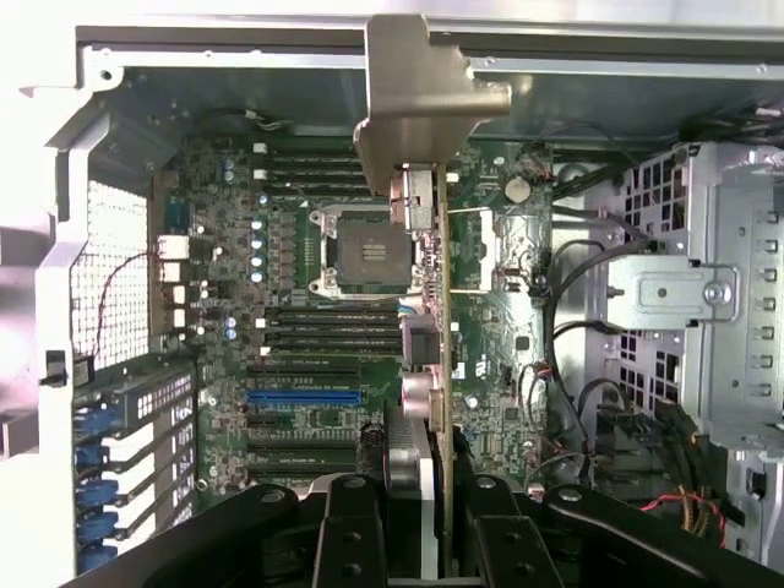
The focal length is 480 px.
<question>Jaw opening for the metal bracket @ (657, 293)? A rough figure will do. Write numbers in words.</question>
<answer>five centimetres</answer>
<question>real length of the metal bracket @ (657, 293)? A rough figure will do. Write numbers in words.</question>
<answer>eight centimetres</answer>
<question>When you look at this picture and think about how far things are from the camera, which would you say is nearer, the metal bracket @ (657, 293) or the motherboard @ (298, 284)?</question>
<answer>the metal bracket</answer>
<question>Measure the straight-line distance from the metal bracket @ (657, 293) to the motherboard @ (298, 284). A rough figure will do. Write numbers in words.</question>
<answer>twenty-six centimetres</answer>
